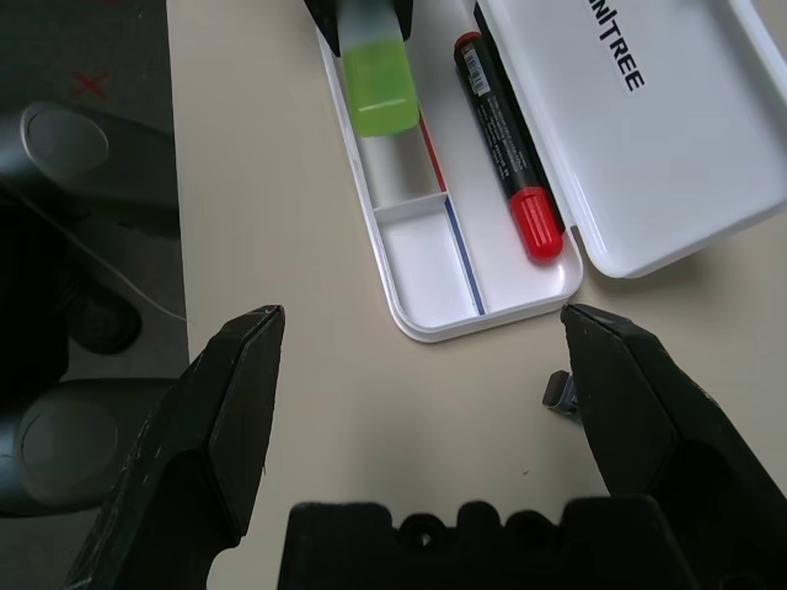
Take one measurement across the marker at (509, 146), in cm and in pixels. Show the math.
Physical span ≈ 1.7 cm
Edge pixels: (490, 154), (524, 141)
Span in pixels = sqrt((524 - 490)^2 + (154 - 141)^2) = 36 px
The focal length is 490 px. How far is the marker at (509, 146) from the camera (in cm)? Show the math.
Depth = focal length * physical span / span in pixels = 490 * 1.7 / 36 = 23.1 cm
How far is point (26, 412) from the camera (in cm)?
31.9
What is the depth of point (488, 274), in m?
0.22
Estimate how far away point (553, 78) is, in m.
0.23
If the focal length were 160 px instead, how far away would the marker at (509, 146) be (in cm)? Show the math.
Depth = focal length * physical span / span in pixels = 160 * 1.7 / 36 = 7.6 cm
